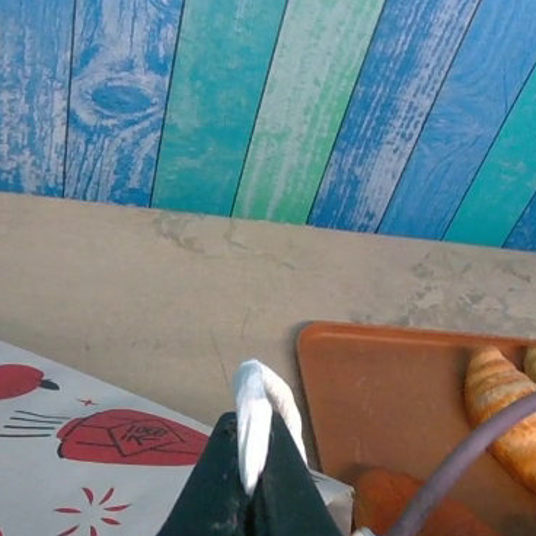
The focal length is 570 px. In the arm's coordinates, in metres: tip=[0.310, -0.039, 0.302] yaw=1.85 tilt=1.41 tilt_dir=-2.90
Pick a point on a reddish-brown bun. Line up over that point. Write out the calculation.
Reddish-brown bun: pixel (440, 535)
Going straight down, the gripper lands: below the image
Error right in the image ≈ 0.182 m
Error up in the image ≈ 0.122 m
Image right, in the arm's axes = (cos(yaw), sin(yaw)) = (cos(1.85), sin(1.85)) = (-0.276, 0.961)
Image up, in the arm's axes = (-sin(yaw), cos(yaw)) = (-0.961, -0.276)
Move = error right × image right + error up × image up = 0.182 × (-0.276, 0.961) + 0.122 × (-0.961, -0.276) = (-0.167, 0.141) m
Target = tip + move = (0.310, -0.039) + (-0.167, 0.141) = (0.143, 0.102) m
Distance to move = √((-0.167)² + 0.141²) = 0.219 m
Already lined up (within 0.02 m)? 0.219 ≥ 0.02, so no
